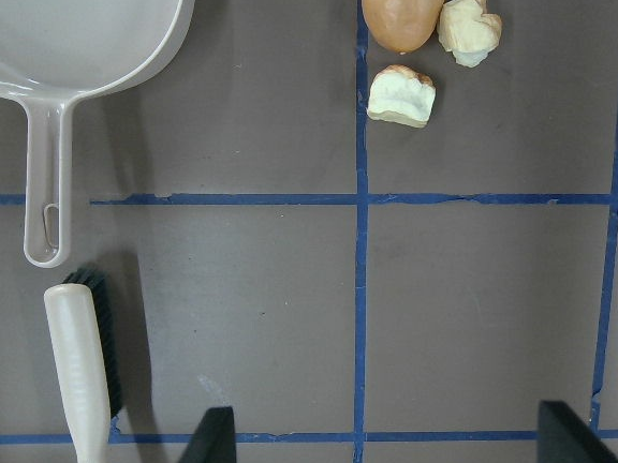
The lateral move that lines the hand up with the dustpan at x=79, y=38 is 24.4 centimeters to the left.
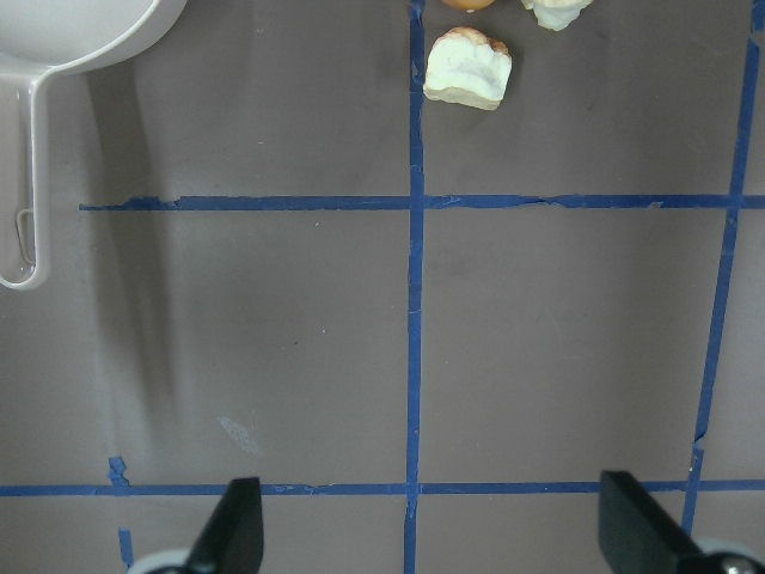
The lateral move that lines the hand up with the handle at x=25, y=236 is 23.4 centimeters to the left.
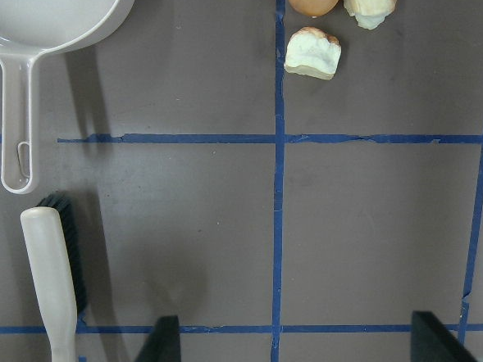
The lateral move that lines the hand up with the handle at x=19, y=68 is 24.0 centimeters to the left.
